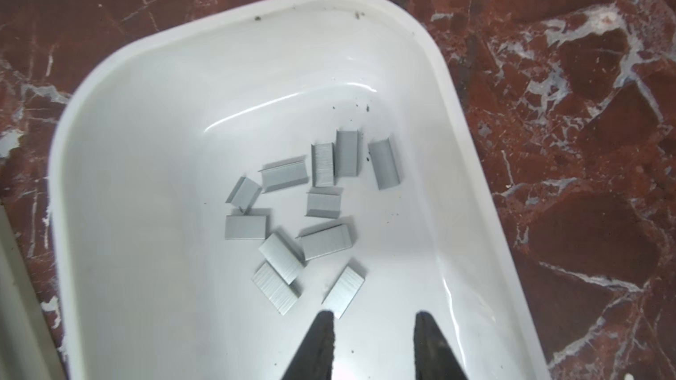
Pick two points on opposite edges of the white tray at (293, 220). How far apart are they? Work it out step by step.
Physical span ≈ 16.7 cm
Edge pixels: (54, 250), (491, 197)
Apparent span = √((491 - 54)² + (250 - 197)²) = 440 px
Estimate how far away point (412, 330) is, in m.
0.166
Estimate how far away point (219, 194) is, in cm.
17.5
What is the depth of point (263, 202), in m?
0.174
